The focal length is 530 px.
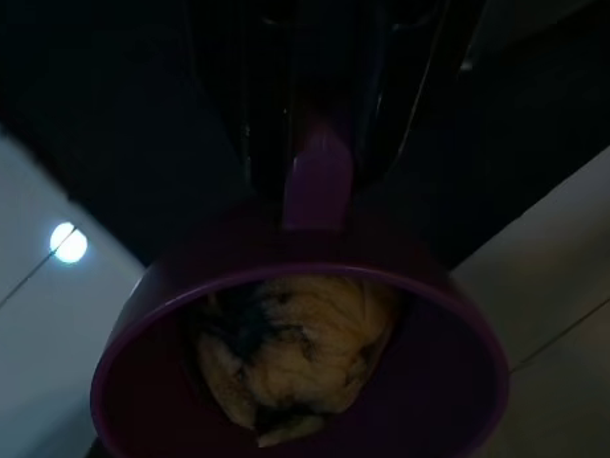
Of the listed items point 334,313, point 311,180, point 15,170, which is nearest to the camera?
point 311,180

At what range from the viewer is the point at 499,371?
0.115 meters

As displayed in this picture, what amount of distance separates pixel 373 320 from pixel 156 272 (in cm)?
5.3

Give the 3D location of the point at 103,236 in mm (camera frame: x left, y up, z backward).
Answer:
(266, -9, -677)

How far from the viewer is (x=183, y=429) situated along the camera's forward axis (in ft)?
0.495

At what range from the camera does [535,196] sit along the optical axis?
2.252ft

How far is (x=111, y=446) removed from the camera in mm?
122

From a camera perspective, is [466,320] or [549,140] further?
[549,140]

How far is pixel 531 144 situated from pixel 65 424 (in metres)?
0.739

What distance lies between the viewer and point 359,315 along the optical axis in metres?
0.124

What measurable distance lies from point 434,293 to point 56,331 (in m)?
0.716

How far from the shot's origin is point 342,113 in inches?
3.54

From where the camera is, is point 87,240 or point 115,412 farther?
point 87,240

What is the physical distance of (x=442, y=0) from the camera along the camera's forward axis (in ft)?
0.221

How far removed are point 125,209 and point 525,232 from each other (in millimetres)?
513

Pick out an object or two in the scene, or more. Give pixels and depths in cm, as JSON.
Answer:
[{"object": "purple cup", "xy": [302, 388], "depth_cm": 12.6}]

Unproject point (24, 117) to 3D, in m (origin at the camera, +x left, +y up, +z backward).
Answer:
(0.354, 0.142, -0.644)

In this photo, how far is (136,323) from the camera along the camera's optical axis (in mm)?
102
